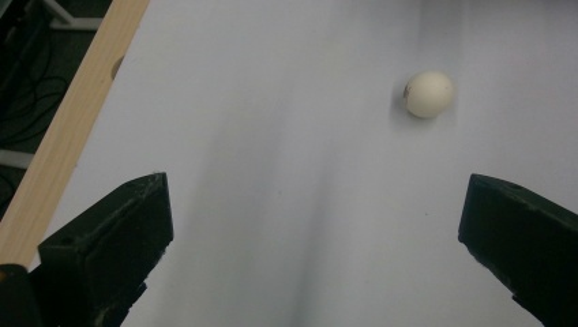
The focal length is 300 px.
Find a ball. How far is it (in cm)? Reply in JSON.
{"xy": [428, 96], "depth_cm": 24.5}
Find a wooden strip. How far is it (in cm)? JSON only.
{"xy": [72, 128], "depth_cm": 39.5}
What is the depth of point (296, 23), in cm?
34.8
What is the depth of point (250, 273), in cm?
26.1
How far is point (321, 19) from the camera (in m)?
0.343
